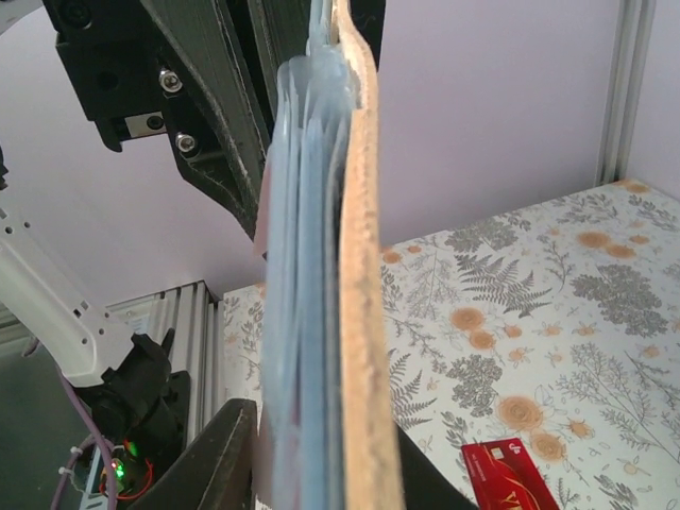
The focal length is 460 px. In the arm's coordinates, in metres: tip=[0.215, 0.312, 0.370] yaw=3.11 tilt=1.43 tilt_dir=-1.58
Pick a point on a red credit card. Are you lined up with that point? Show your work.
Red credit card: at (507, 480)
Going straight down, the gripper lands: below the image
Error right in the image: about 0.111 m
Error up in the image: about 0.177 m
Image right, in the arm's axes = (cos(yaw), sin(yaw)) = (cos(3.11), sin(3.11)) = (-1.000, 0.032)
Image up, in the arm's axes = (-sin(yaw), cos(yaw)) = (-0.032, -1.000)
Move = error right * image right + error up * image up = 0.111 * (-1.000, 0.032) + 0.177 * (-0.032, -1.000) = (-0.117, -0.173) m
Goal = tip + move = (0.215, 0.312) + (-0.117, -0.173) = (0.098, 0.139) m
Length of the move = sqrt((-0.117)^2 + (-0.173)^2) = 0.209 m
Lined up (within 0.02 m)? 0.209 >= 0.02, so no
